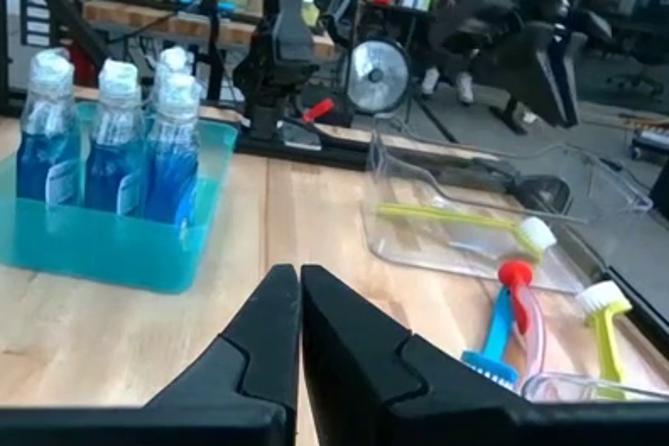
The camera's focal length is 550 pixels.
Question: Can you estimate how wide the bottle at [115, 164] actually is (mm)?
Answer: 37 millimeters

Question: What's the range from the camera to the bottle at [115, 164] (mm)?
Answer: 407 millimeters

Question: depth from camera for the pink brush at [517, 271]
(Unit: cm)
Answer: 51.2 centimeters

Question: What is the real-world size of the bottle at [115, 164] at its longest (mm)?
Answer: 111 millimeters

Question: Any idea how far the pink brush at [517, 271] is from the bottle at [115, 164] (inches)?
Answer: 14.7 inches

